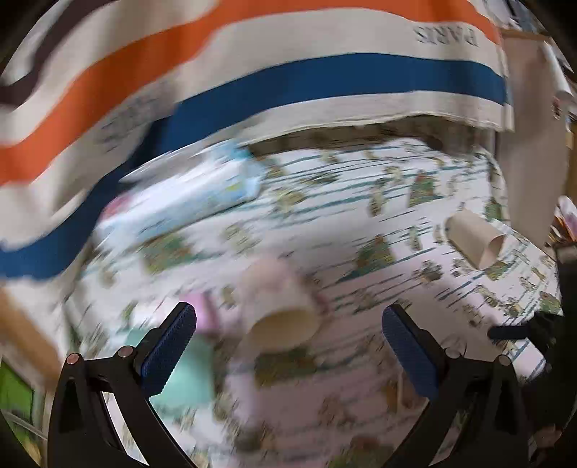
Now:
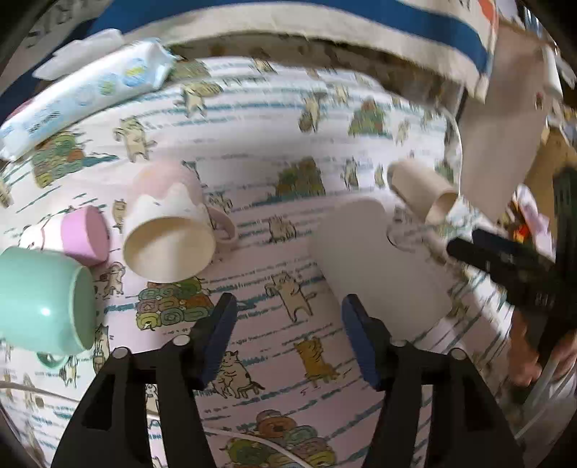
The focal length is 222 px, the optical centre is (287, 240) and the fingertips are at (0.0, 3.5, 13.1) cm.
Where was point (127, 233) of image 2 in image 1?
[253, 321]
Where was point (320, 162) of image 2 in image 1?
[388, 236]
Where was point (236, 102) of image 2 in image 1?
[318, 204]
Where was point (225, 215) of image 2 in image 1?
[320, 293]
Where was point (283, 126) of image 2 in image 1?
[357, 216]
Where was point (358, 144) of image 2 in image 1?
[417, 211]
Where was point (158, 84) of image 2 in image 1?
[253, 195]
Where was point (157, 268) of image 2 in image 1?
[275, 343]
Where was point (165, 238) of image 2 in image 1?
[281, 321]
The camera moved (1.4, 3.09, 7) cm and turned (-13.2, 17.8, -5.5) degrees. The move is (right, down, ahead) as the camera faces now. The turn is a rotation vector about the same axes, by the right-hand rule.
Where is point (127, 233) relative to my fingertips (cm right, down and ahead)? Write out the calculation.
Same point in image 1: (253, 321)
Lens distortion: too large to triangulate
Estimated depth ≈ 13.0 cm
Right of the camera ≈ -11.5 cm
Down from the camera ≈ -0.5 cm
From the fingertips = (right, down, depth) − fingertips = (-11.5, -0.5, 13.0) − (0.0, 3.5, 13.1) = (-11.5, -4.0, -0.1) cm
Between the fingers? no
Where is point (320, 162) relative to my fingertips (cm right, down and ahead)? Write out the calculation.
Same point in image 1: (388, 236)
Lens distortion: too large to triangulate
Estimated depth ≈ 29.5 cm
Right of the camera ≈ 4.7 cm
Down from the camera ≈ -11.0 cm
From the fingertips = (right, down, depth) − fingertips = (4.7, -11.0, 29.5) − (0.0, 3.5, 13.1) = (4.7, -14.5, 16.4) cm
Between the fingers? no
